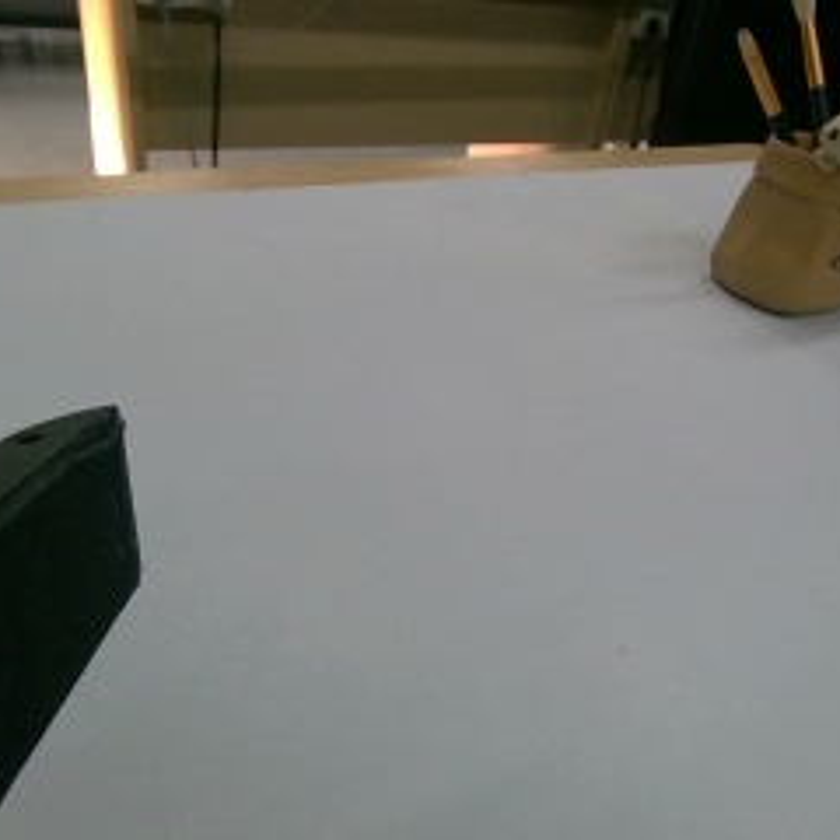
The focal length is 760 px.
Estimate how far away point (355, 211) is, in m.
0.44
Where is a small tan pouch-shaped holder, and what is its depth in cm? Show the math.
Pixel: (799, 246)
Edges: (766, 310), (837, 169)
Apparent size = √((837 − 766)² + (310 − 169)²) = 158 px
Actual size ≈ 7.3 cm
Depth = focal length × actual size ÷ apparent size = 760 × 7.3 ÷ 158 = 35.1 cm
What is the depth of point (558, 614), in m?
0.21
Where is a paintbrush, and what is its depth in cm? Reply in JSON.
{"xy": [754, 57], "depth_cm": 36.4}
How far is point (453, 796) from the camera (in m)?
0.17
